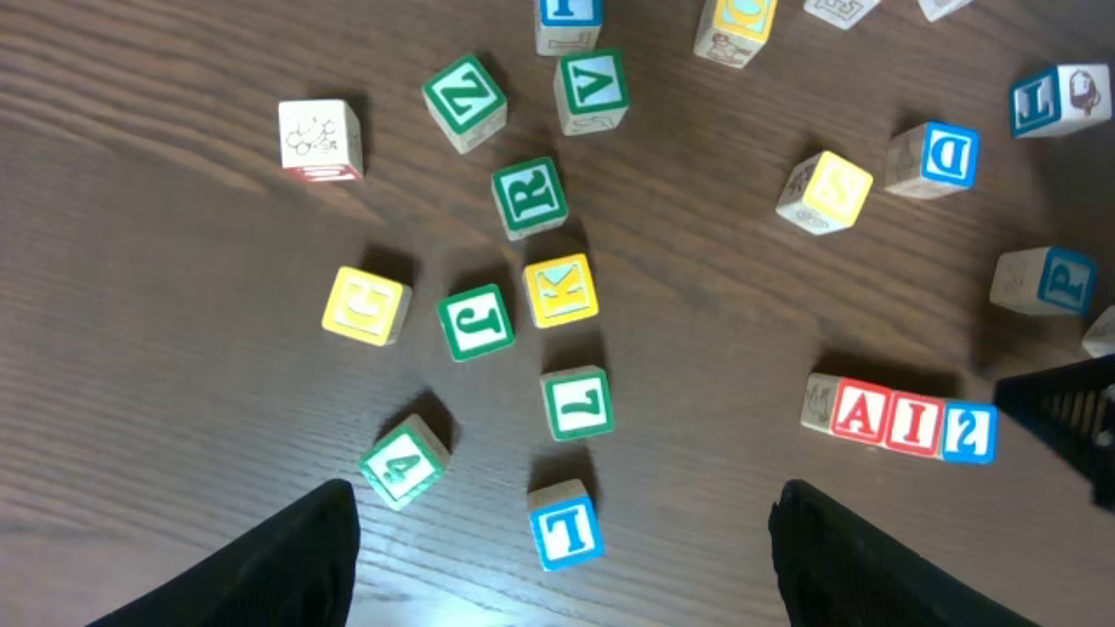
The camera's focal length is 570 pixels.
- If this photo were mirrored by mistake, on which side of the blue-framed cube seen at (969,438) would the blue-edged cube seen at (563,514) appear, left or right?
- Right
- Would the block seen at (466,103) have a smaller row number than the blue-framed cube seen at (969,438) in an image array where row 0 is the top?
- Yes
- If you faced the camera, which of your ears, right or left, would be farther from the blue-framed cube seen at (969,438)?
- Right
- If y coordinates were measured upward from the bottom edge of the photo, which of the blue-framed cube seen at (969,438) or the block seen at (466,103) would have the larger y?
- The block
